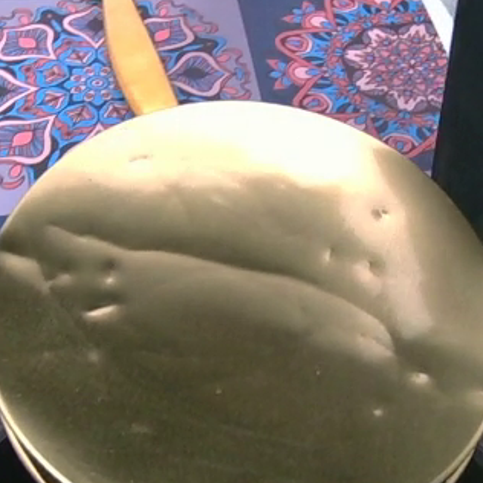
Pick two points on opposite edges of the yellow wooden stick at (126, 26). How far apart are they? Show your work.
True span ≈ 1.5 cm
Edges: (105, 36), (141, 21)
Span in the image = √((141 − 105)² + (36 − 21)²) = 39 px
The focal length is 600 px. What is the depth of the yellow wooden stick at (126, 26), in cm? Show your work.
Depth = focal length × true span / span in the image = 600 × 1.5 / 39 = 23.1 cm
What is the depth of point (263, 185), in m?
0.101
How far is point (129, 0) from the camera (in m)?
0.232
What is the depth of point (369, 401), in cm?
8.4
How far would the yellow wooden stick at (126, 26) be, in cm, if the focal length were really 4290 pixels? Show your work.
Depth = focal length × true span / span in the image = 4290 × 1.5 / 39 = 165.0 cm
